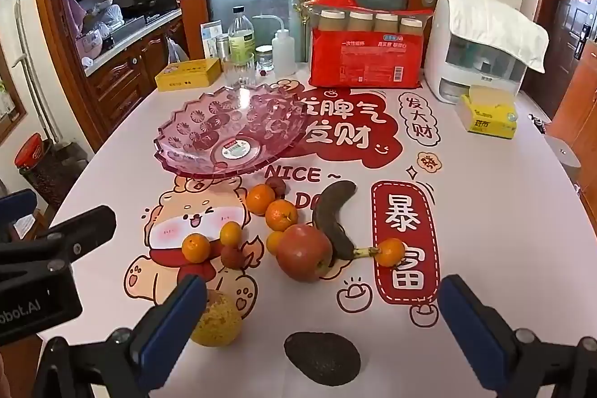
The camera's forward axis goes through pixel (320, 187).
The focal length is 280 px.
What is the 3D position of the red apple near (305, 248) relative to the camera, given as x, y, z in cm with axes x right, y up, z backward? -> (-1.9, -5.8, -30.0)
